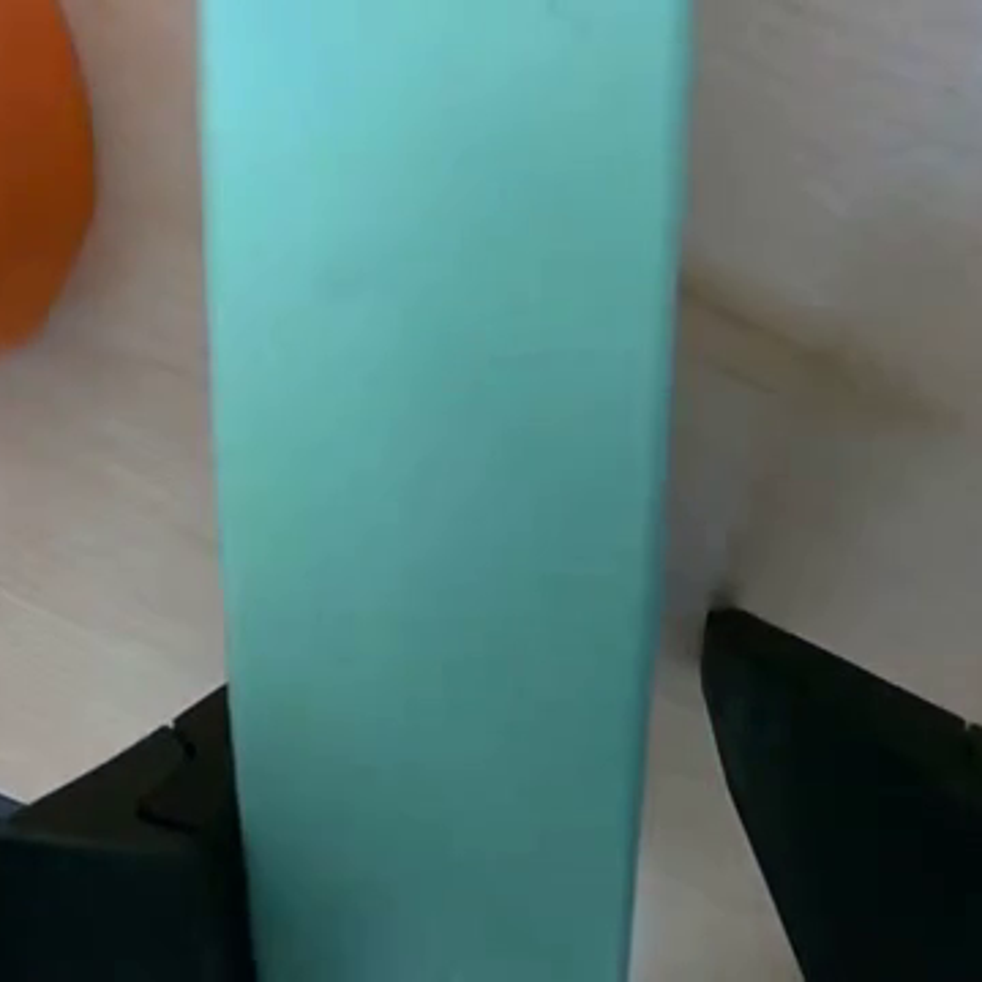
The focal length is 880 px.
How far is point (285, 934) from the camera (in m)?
0.06
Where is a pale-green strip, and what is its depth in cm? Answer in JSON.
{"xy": [445, 135], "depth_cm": 4.8}
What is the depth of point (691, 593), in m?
0.11
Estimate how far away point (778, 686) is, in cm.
8.6
